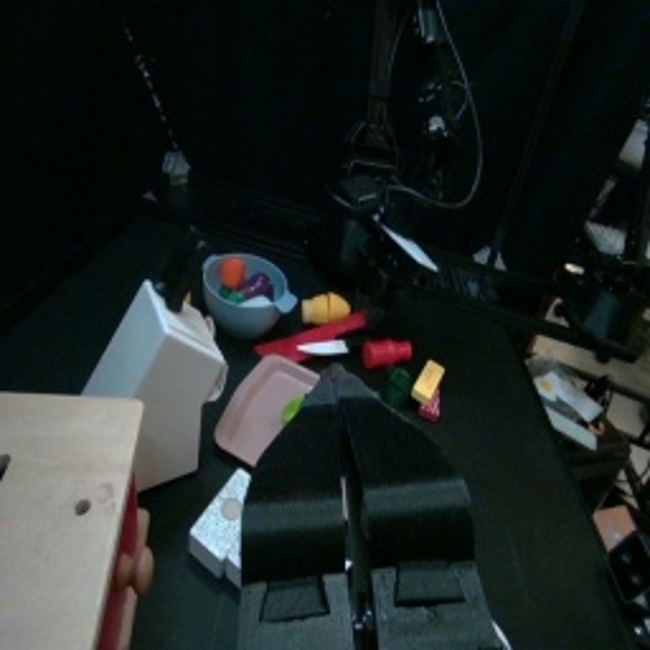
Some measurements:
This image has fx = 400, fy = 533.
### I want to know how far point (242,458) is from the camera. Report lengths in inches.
The depth is 17.4 in.

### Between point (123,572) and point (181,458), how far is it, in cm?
Roughly 13.6 cm in a straight line.

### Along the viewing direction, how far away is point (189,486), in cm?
I'd say 41.2 cm.

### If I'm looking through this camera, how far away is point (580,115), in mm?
Around 846 mm.

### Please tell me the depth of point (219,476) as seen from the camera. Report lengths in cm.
Roughly 42.6 cm from the viewpoint.

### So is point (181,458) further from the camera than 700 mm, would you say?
no

